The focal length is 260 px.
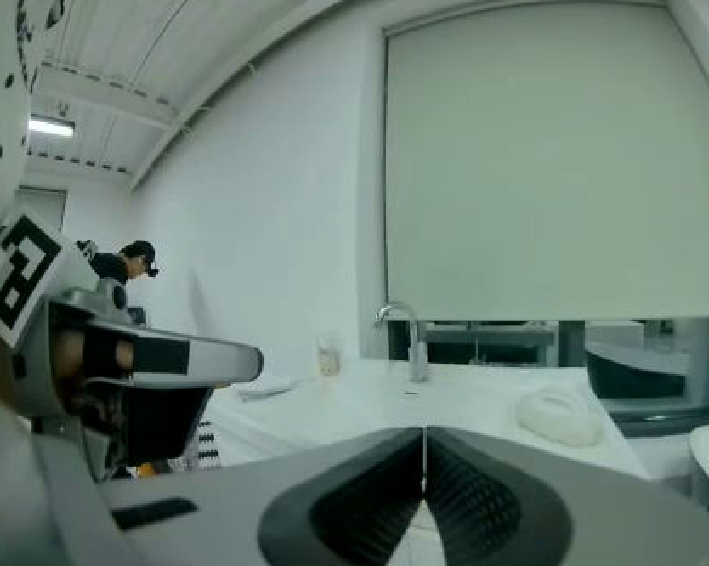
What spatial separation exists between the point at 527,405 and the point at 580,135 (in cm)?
97.4

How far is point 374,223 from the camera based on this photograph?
1.088 m

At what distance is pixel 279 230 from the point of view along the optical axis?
1.257m

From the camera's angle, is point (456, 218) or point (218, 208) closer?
point (456, 218)

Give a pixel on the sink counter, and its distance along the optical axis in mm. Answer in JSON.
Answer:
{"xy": [391, 401], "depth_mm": 682}

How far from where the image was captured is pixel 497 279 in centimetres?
83.3

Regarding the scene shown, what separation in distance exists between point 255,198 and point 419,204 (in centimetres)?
88.8

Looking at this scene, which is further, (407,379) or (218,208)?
(218,208)

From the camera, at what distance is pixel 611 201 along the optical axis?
58.6 centimetres

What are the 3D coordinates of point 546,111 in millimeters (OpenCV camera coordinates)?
(692, -697, 714)

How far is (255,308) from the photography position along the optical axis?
53.60 inches

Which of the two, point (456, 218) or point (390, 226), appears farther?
point (390, 226)

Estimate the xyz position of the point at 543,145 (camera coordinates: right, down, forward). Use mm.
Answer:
(666, -539, 729)

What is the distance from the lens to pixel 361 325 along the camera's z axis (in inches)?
39.08

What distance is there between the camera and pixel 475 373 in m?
0.696

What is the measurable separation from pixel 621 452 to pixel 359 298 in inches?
35.24

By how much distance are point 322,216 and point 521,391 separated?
973 mm

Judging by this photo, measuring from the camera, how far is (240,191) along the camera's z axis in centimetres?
149.7
